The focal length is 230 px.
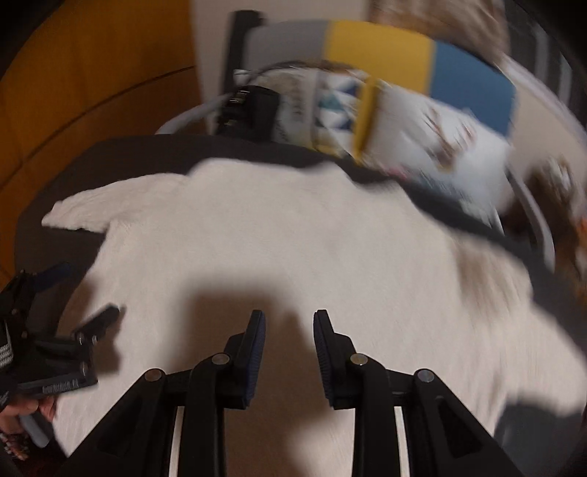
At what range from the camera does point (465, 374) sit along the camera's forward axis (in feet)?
0.432

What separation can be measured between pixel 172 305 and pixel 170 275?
0.108ft

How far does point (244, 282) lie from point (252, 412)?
0.108m

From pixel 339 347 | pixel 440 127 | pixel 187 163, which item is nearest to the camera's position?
pixel 339 347

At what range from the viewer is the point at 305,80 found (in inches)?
22.64

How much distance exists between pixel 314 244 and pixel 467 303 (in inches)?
6.88

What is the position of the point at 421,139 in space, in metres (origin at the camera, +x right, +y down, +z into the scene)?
(0.401, -0.355, 0.528)

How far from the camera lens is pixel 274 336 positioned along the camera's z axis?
16.4 cm

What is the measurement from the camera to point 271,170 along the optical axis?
29.2 cm

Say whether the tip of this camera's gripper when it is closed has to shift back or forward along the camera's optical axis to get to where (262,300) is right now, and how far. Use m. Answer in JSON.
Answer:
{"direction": "forward", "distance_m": 0.053}

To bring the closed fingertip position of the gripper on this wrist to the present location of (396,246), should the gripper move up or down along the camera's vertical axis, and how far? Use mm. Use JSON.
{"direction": "up", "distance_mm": 47}

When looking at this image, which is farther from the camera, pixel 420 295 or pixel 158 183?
pixel 158 183

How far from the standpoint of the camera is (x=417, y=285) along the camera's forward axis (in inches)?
7.45

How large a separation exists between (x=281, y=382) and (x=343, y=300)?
0.084 meters

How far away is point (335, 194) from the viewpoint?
0.258 m

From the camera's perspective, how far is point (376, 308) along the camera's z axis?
0.582 ft

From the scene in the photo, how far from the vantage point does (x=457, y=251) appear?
211 mm

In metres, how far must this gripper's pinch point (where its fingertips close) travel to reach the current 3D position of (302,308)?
0.051

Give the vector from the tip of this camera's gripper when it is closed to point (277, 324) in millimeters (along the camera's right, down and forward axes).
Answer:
(-10, 16, 41)

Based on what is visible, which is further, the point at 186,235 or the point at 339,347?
the point at 186,235

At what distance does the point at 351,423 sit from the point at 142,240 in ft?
0.878

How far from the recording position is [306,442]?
0.114 m

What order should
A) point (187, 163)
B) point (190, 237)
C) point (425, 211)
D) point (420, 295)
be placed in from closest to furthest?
1. point (420, 295)
2. point (190, 237)
3. point (425, 211)
4. point (187, 163)

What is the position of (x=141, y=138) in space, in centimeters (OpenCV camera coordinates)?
(-44.9, -36.0, 50.4)

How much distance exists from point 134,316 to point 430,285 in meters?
0.283

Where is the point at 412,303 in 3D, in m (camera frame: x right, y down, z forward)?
(0.112, 0.042, 0.179)

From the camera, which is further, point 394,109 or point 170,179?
point 394,109
